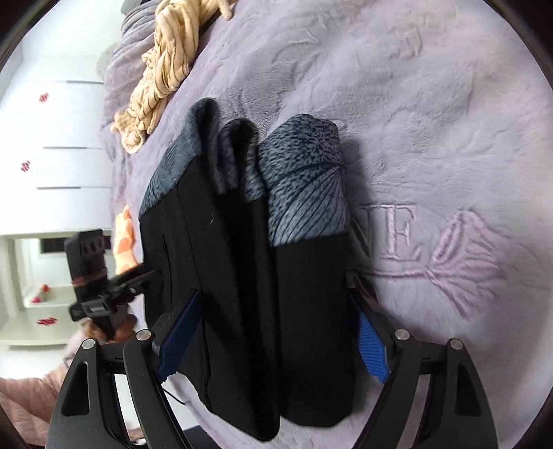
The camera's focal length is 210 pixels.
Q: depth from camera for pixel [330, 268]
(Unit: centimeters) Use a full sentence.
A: The z-distance from the camera to pixel [330, 268] is 9 centimetres.
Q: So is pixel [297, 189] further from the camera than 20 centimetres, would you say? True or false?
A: False
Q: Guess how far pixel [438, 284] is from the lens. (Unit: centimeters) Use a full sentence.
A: The camera is separated from pixel [438, 284] by 8 centimetres.
